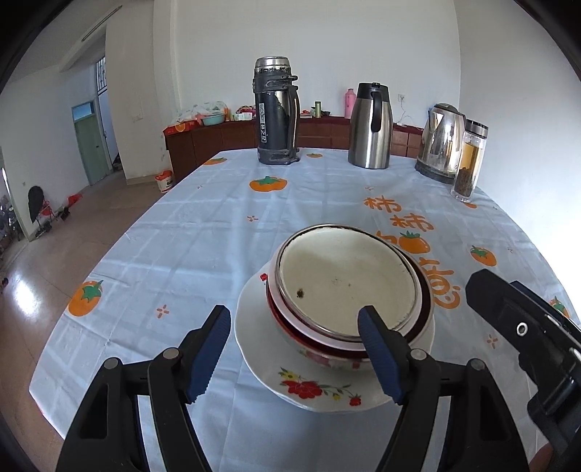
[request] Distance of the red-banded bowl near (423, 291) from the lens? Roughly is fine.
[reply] 147mm
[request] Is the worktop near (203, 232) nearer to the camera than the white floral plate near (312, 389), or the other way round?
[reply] the white floral plate
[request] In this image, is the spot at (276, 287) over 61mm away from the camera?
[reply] yes
